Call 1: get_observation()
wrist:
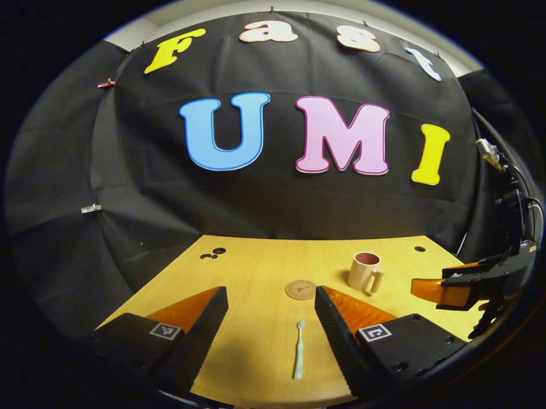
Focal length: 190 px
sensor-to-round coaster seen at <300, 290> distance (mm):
434
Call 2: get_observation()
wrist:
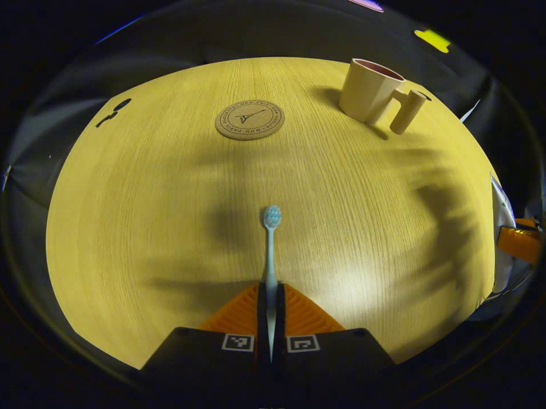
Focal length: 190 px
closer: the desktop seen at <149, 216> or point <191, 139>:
desktop seen at <149, 216>
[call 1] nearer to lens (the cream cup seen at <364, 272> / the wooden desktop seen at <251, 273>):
cream cup
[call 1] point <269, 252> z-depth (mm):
646
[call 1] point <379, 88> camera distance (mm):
472
